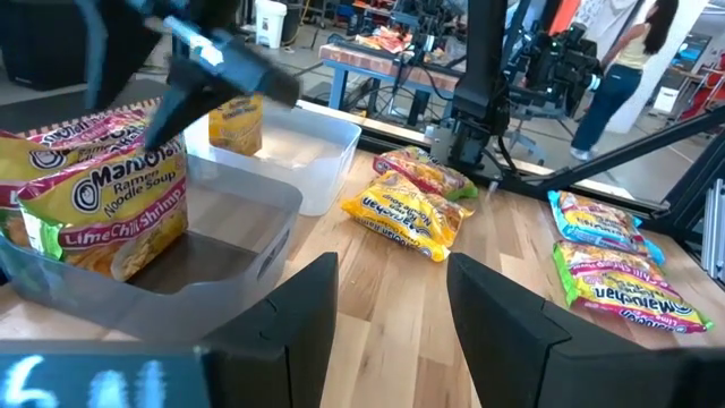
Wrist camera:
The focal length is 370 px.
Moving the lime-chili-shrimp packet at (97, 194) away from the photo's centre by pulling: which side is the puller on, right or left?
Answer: left
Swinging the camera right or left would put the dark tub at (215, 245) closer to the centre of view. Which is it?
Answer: left
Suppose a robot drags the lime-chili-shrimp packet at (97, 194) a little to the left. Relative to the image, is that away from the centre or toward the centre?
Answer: away from the centre
